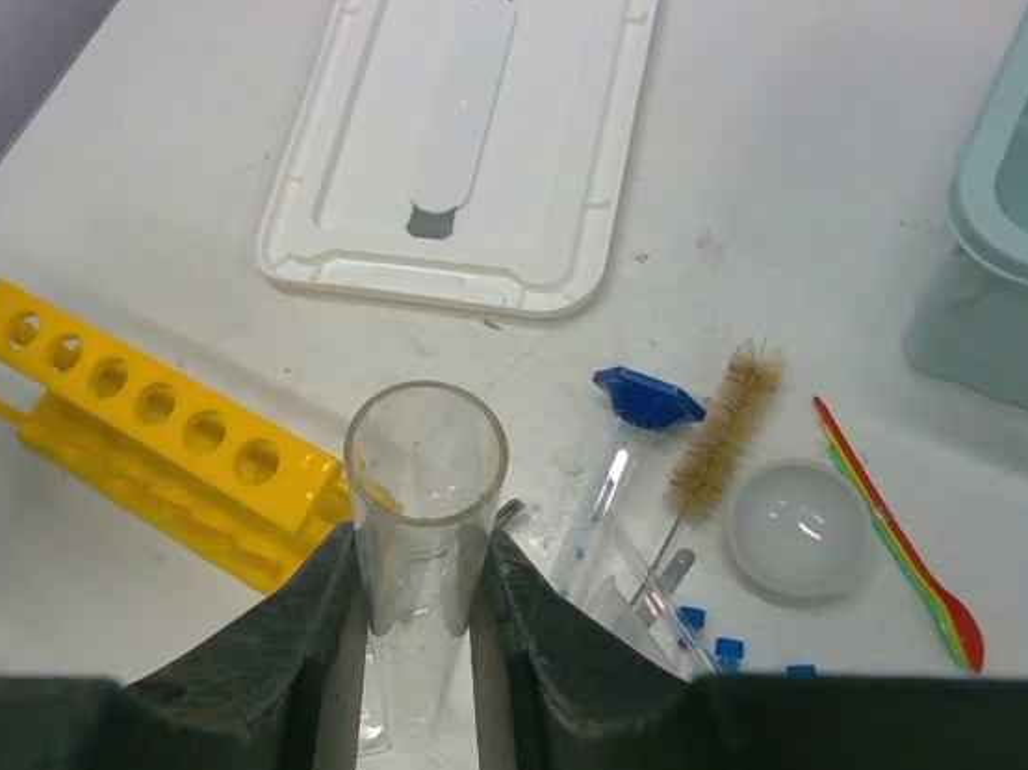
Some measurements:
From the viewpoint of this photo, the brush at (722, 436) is 0.414 m away.
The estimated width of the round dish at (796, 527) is 0.066 m.
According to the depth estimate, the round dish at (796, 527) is 0.383 m from the camera.
